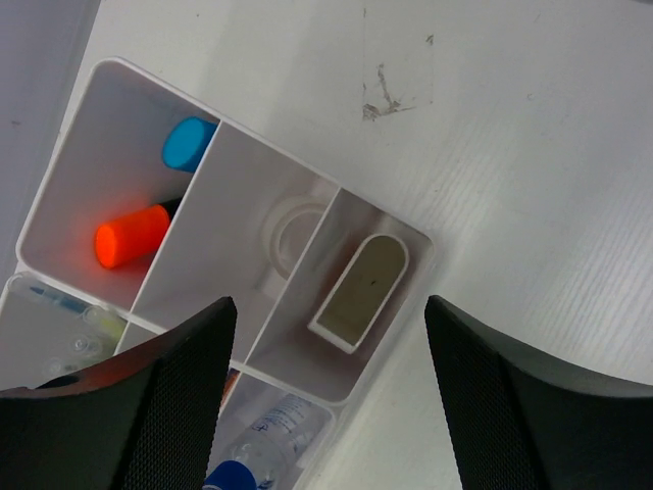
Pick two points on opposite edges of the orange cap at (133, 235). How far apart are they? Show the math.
True span ≈ 2.1 cm
Edge pixels: (125, 216), (141, 255)
Span in the image = √((141 − 125)² + (255 − 216)²) = 42 px
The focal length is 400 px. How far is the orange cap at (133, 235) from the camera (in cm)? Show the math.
Depth = focal length × true span ÷ span in the image = 400 × 2.1 ÷ 42 = 20.0 cm
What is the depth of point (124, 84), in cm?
16.4
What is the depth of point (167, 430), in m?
0.084
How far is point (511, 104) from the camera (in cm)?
23.1
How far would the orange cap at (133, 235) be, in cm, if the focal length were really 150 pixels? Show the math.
Depth = focal length × true span ÷ span in the image = 150 × 2.1 ÷ 42 = 7.5 cm
